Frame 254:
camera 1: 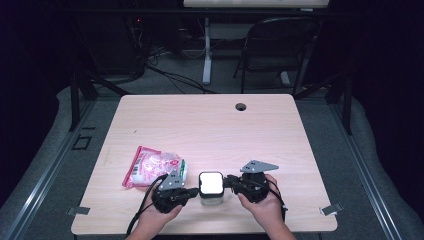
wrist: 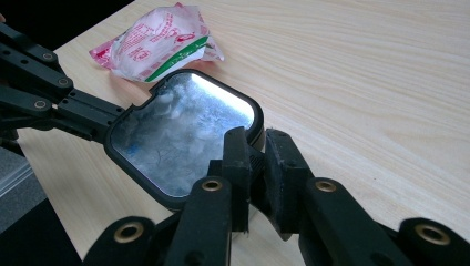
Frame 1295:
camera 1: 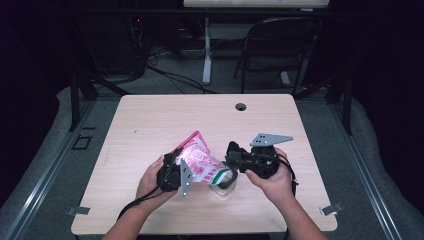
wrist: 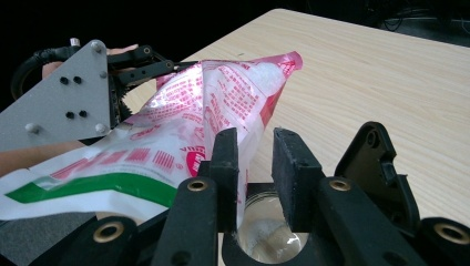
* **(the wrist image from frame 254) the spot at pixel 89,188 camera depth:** 23.4 centimetres
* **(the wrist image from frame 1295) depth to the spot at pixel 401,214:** 10.5 centimetres
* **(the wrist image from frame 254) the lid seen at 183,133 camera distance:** 13.8 centimetres
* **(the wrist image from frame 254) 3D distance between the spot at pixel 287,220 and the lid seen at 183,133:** 8.1 centimetres
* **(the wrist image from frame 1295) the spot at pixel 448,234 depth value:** 5.6 centimetres
